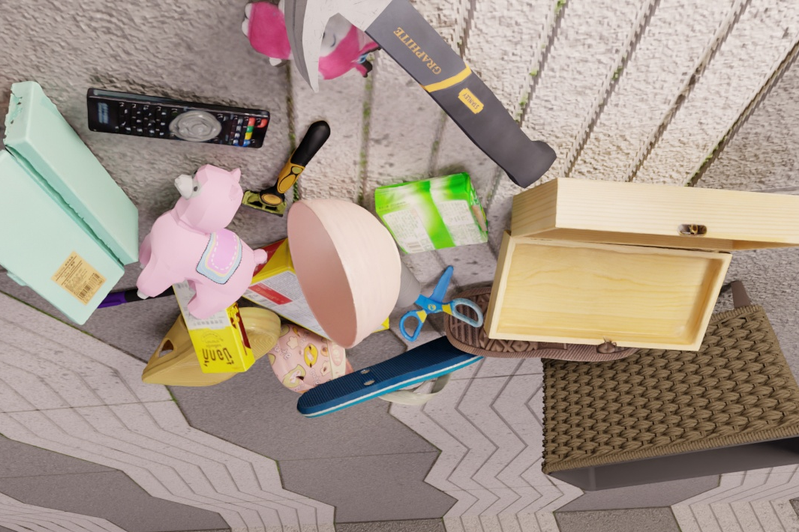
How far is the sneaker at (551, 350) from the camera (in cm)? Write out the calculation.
Edges: (462, 291), (623, 358)
True span across the line of sight ≈ 22.6 cm
Span in the image = √((623 − 462)² + (358 − 291)²) = 174 px
Focal length ≈ 690 px
Distance = focal length × true span ÷ span in the image = 690 × 22.6 ÷ 174 = 89.6 cm
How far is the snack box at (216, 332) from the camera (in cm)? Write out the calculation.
Edges: (185, 281), (216, 373)
True span across the line of sight ≈ 10.9 cm
Span in the image = √((216 − 185)² + (373 − 281)²) = 97 px
Distance = focal length × true span ÷ span in the image = 690 × 10.9 ÷ 97 = 77.5 cm
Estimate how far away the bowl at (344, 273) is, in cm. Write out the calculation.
Edges: (345, 201), (345, 349)
True span across the line of sight ≈ 14.7 cm
Span in the image = 349 − 201 = 148 px
Distance = focal length × true span ÷ span in the image = 690 × 14.7 ÷ 148 = 68.5 cm
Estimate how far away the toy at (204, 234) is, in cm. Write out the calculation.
Edges: (204, 164), (204, 318)
True span across the line of sight ≈ 14.9 cm
Span in the image = 318 − 164 = 154 px
Distance = focal length × true span ÷ span in the image = 690 × 14.9 ÷ 154 = 66.8 cm
